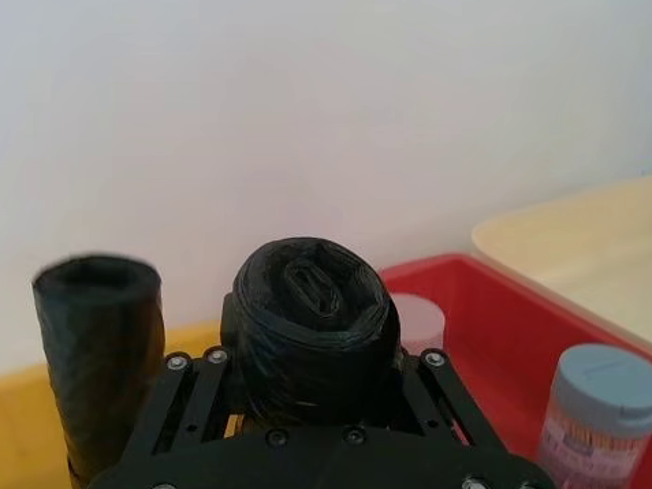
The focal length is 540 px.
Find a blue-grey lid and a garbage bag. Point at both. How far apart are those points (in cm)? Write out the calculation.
Blue-grey lid: at (607, 387), depth ~ 28.0 cm
Garbage bag: at (316, 320), depth ~ 14.3 cm
Difference across the image ~ 16.8 cm
Depth difference = 28.0 - 14.3 = 13.7 cm
Straight-line distance = sqrt(difference across the image**2 + depth difference**2) = sqrt(16.8**2 + 13.7**2) = 21.7 cm
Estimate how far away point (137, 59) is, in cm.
34.7
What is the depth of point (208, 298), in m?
0.44
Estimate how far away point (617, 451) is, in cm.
28.1
